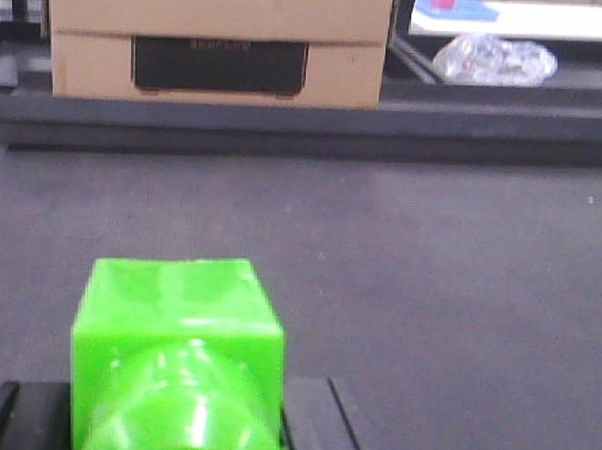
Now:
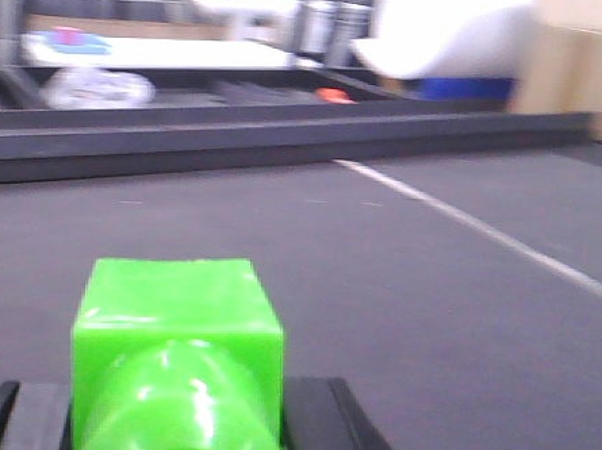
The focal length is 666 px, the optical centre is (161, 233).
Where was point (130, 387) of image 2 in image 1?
moved
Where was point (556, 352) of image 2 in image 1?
out of view
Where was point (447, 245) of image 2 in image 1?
out of view
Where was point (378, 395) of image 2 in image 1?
[566, 408]
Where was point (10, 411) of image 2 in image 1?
on the gripper
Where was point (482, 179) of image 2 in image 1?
out of view
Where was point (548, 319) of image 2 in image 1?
out of view
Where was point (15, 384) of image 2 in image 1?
on the gripper
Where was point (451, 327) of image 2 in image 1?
out of view
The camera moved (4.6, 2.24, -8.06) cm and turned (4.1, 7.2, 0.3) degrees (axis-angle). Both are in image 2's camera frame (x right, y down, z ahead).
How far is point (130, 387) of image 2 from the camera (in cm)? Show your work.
Same point in image 1: it moved, so can't triangulate
Depth ~ 9.7 cm
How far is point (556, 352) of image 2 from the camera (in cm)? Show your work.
Same point in image 1: out of view, so can't triangulate
Depth ~ 73.0 cm
